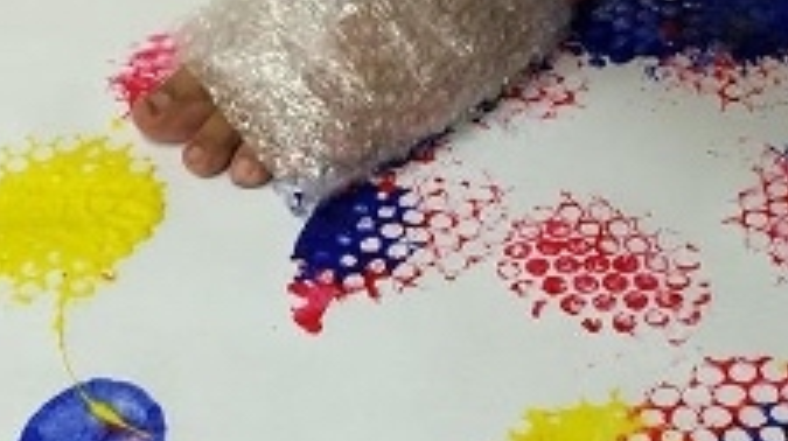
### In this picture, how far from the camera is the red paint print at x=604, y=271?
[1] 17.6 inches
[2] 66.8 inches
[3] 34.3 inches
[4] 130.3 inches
3

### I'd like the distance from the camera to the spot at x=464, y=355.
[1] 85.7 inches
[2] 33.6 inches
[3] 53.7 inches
2

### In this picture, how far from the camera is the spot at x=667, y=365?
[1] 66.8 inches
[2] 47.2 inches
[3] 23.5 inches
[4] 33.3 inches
4

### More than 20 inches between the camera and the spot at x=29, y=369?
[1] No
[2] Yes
2

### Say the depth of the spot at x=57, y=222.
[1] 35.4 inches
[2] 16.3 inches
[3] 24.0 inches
1

